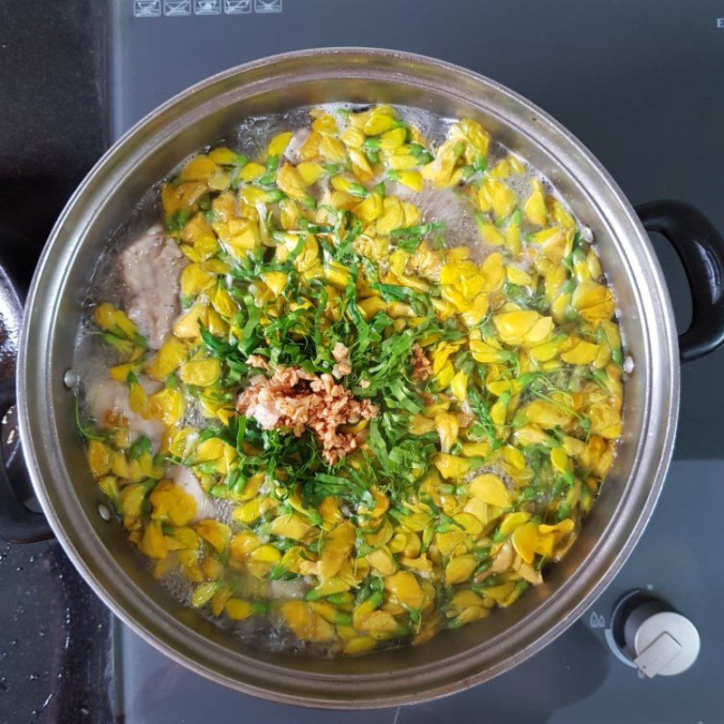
The width across the round knob dial located at [654, 635] works out to 4.3 cm.
The pot rim located at [162, 631] is roughly 27.9 cm across.
The real-world length of the cooked fish chunk located at [152, 283] comes to approximately 5.5 cm.
The 3D distance between the cooked fish chunk located at [152, 283] and the round knob dial located at [654, 635] comes to 27.7 cm.
